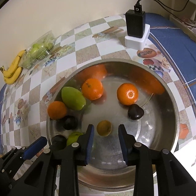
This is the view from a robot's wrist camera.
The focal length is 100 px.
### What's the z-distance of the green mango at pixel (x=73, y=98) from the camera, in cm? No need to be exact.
16 centimetres.

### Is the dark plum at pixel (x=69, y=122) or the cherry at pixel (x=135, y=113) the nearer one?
The cherry.

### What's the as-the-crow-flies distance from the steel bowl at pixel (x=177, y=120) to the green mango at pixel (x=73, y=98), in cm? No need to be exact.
18 centimetres.

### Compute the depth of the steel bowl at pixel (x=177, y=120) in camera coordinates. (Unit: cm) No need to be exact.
10 centimetres.

